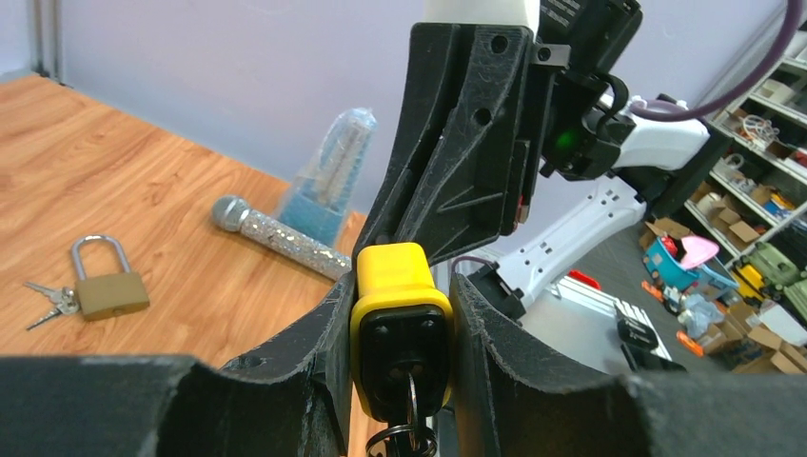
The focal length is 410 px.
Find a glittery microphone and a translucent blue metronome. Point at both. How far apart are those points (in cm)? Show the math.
Glittery microphone: pixel (236, 218), depth ≈ 56.1 cm
Translucent blue metronome: pixel (312, 208), depth ≈ 60.5 cm
Gap in the image plane ≈ 9.5 cm
Depth gap = 60.5 - 56.1 = 4.4 cm
Total distance = √(gap in the image plane² + depth gap²) = √(9.5² + 4.4²) = 10.5 cm
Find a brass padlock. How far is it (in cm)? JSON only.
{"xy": [110, 294], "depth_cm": 42.1}
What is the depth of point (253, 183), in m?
0.691
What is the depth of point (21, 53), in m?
0.651
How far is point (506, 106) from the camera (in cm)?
18.4
